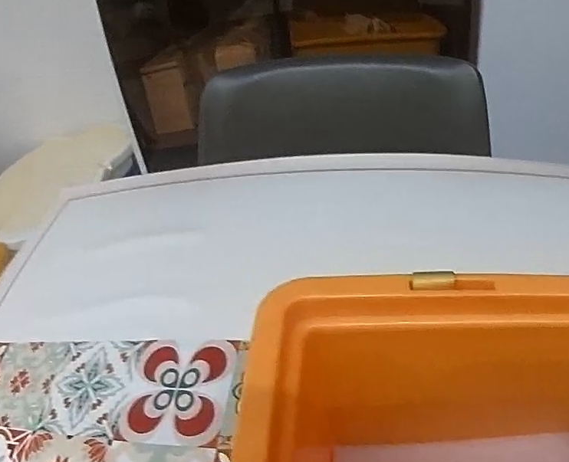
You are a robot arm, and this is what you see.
Query: For the log: distance between the spot at 356,47 and the spot at 435,339? Give it in cm.
Result: 98.2 centimetres
Query: Estimate, in the real 3D scene, the distance from the spot at 567,102 to the spot at 106,371. Give it in cm.
Result: 100.1 centimetres
Query: At what distance from the camera does the spot at 435,339 appear? Give it in cm.
Result: 20.8 centimetres
Query: Please report the distance between the lens and the spot at 225,11. Give it in cm.
Result: 114.9 centimetres
Query: Camera-to-spot at 106,371 range? Give it in cm.
Result: 38.8 centimetres
